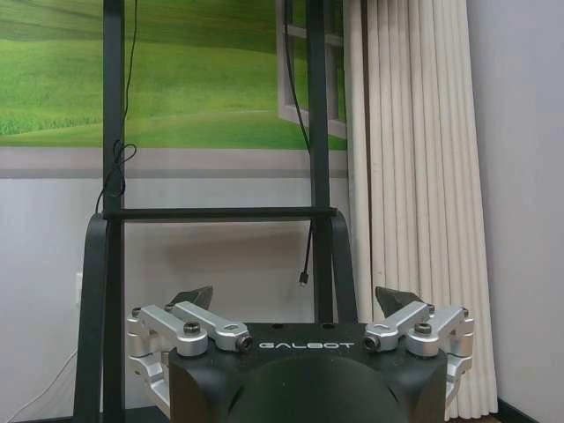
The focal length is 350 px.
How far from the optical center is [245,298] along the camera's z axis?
984 mm

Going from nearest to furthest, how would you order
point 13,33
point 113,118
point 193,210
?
point 193,210 < point 113,118 < point 13,33

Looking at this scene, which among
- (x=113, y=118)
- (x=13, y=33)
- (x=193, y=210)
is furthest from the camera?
(x=13, y=33)

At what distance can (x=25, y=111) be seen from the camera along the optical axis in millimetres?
912

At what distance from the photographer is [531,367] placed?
866 mm

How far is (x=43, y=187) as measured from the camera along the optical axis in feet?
2.994

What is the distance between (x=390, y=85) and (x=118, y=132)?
0.711 meters

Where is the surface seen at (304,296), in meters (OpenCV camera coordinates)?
(0.079, 0.239, 1.011)

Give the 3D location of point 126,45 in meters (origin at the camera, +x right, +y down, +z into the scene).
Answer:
(-0.421, -0.474, 0.955)

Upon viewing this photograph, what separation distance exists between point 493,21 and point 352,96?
44.2cm

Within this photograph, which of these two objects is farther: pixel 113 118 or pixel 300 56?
pixel 300 56

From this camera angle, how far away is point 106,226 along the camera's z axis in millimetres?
704

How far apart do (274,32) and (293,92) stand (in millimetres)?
191

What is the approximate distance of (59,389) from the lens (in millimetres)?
899

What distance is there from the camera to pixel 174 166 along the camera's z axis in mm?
968

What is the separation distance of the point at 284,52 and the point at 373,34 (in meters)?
0.259

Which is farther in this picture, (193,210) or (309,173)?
(309,173)

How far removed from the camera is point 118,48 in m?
0.823

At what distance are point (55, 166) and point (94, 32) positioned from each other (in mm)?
386

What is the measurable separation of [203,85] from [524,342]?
1.104 m

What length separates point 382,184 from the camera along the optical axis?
0.906 metres

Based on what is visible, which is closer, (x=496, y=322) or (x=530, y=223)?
(x=530, y=223)

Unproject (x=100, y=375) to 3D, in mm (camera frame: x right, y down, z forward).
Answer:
(-334, 302, 645)
